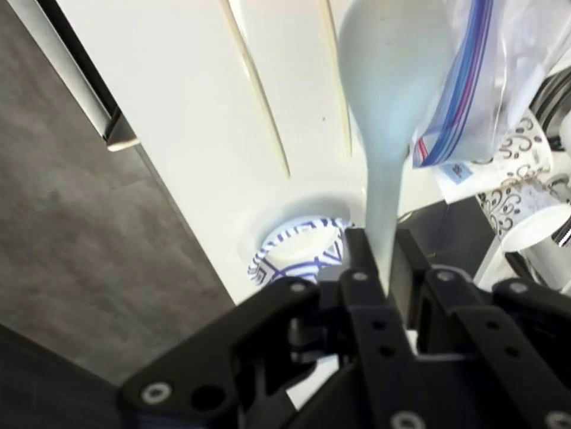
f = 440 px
Next: depth of point 81,358 minus depth of the spoon @ 389,65. Use centimeters. Answer in JSON. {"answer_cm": 254.8}
Next: depth of point 65,375 minus depth of point 274,143. Use centimeters. Answer in JSON. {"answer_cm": 239.0}
Next: depth of point 201,118 minus depth of point 414,91. Use centimeters. Answer in JSON. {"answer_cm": 22.3}
Tell me how far into the scene point 540,168 sits, measured from the camera. Use centimeters. Answer in JSON. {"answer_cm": 45.7}
